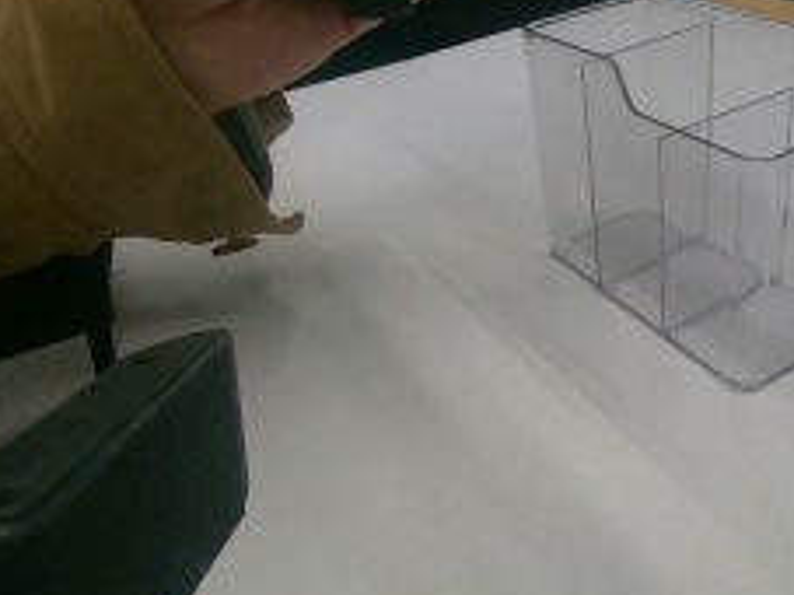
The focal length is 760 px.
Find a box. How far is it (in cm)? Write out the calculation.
Position in the image: (655, 57)
Edge pixels: (664, 335), (722, 8)
Apparent size = sqrt((722 - 664)^2 + (335 - 8)^2) = 332 px
Physical size: about 12.3 cm
Distance = focal length * physical size / apparent size = 760 * 12.3 / 332 = 28.2 cm
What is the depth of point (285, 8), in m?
0.270
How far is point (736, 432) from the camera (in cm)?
24.6
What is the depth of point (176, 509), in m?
0.072
